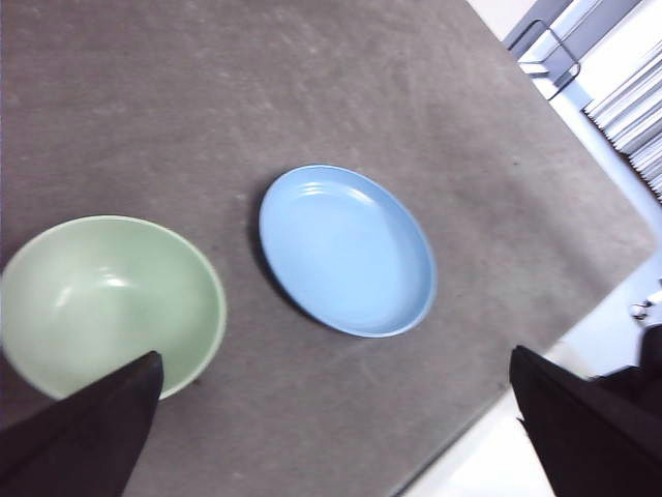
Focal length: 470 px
> How far does the camera sit from point <435, 245>? A rough figure will do.
23 in.
> How far does the camera sit from point <377, 459>? A rough figure will do.
16 in.
> How far does the camera sit from point <42, 300>? A rough figure will do.
13 in.
> How far does the camera sit from point <154, 19>? A rough figure will do.
21 in.
